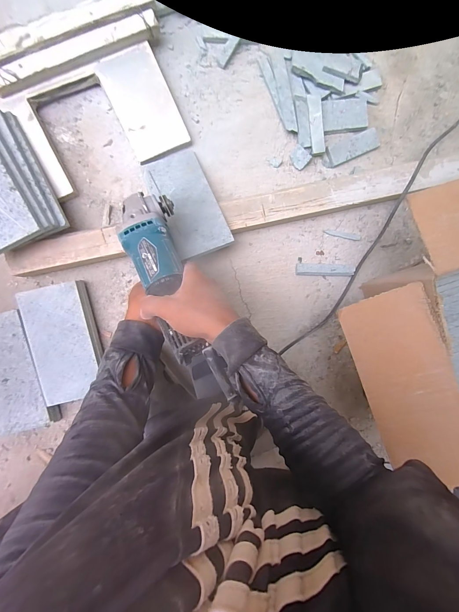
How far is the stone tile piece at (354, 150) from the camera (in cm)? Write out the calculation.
Opposite edges: (322, 159), (378, 135)
Real size ≈ 11.6 cm
Size in the image = √((378 - 322)² + (159 - 135)²) = 61 px
Focal length ≈ 270 px
Depth = focal length × real size / size in the image = 270 × 11.6 / 61 = 51.3 cm
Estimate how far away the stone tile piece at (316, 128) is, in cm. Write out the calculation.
Opposite edges: (313, 94), (319, 155)
Real size ≈ 11.2 cm
Size in the image = √((319 - 313)² + (155 - 94)²) = 61 px
Depth = focal length × real size / size in the image = 270 × 11.2 / 61 = 49.6 cm
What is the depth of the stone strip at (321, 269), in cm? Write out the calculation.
Opposite edges: (295, 269), (354, 271)
Real size ≈ 11.5 cm
Size in the image = √((354 - 295)² + (271 - 269)²) = 59 px
Depth = focal length × real size / size in the image = 270 × 11.5 / 59 = 52.6 cm
